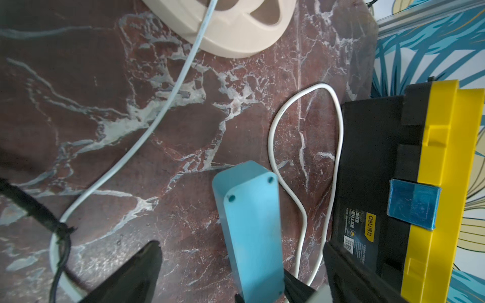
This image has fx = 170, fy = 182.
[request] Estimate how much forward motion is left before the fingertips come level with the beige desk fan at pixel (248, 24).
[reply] Approx. 0.146 meters
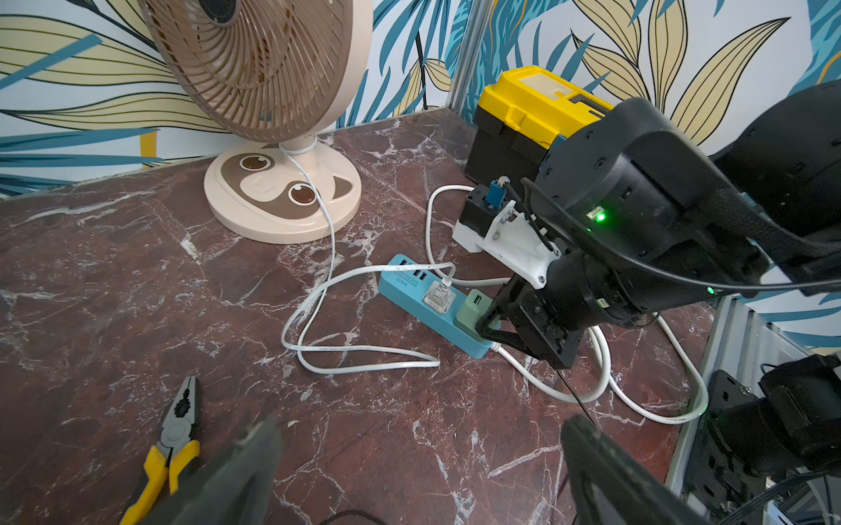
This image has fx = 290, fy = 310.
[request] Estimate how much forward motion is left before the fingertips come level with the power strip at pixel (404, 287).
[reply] Approx. 0.253 meters
